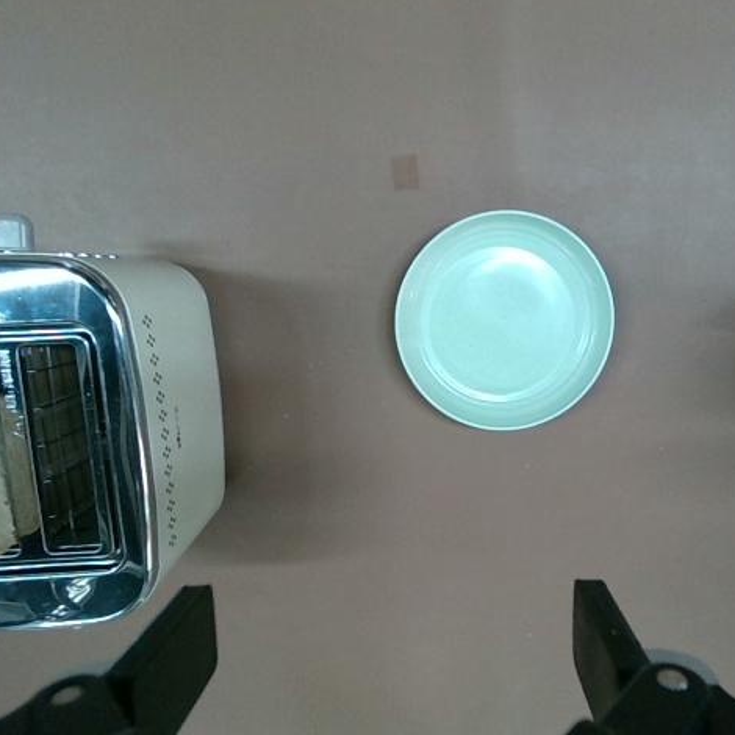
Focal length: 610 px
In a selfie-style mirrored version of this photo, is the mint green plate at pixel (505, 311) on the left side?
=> yes
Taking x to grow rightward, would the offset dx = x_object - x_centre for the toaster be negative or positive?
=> negative
